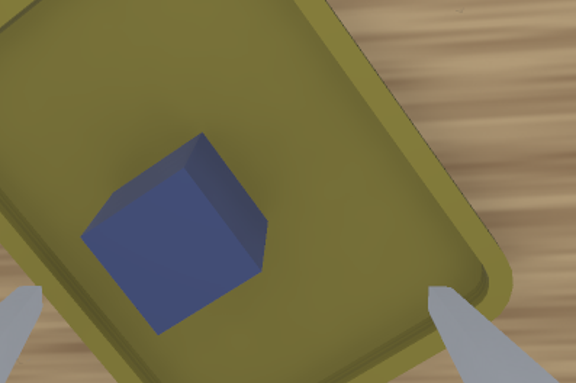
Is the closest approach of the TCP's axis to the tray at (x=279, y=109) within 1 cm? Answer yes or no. No.
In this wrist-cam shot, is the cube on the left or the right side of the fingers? Left.
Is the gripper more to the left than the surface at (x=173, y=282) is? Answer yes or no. No.
